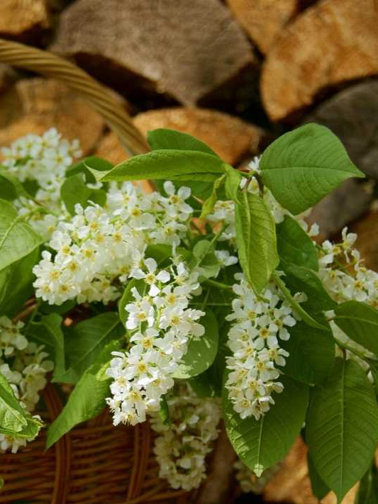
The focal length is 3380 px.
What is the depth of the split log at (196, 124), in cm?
275.9
